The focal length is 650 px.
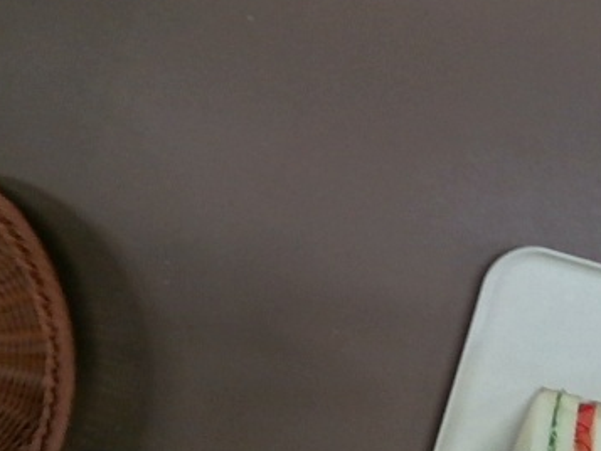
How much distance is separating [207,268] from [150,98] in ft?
0.423

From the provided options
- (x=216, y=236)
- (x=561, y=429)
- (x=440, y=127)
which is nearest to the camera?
(x=561, y=429)

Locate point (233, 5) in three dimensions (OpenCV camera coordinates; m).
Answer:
(-0.046, -0.155, 0.473)

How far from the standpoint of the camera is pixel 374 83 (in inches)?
17.80

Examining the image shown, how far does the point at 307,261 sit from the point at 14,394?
0.765 ft

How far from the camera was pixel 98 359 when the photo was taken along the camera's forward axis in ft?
1.596

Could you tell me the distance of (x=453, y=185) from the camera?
43.9 cm

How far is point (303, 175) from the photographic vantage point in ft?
1.510

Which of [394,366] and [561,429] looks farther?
[394,366]

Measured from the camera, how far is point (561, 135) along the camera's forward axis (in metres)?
0.426

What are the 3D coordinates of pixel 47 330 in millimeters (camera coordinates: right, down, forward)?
(-160, 68, 430)

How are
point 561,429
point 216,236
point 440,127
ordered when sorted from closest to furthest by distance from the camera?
point 561,429, point 440,127, point 216,236

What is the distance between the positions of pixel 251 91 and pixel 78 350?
0.227 meters

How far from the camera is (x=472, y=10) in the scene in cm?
44.0

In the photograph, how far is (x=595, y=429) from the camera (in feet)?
1.306

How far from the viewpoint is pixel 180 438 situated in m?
0.474

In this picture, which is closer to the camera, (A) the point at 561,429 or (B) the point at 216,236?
(A) the point at 561,429

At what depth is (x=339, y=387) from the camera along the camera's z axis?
17.80 inches

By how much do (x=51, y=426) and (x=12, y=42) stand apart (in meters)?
0.279

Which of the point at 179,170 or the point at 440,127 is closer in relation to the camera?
the point at 440,127

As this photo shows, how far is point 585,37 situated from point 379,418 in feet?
0.962

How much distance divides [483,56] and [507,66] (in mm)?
17

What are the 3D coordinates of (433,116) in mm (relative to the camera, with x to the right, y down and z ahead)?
(91, -74, 443)
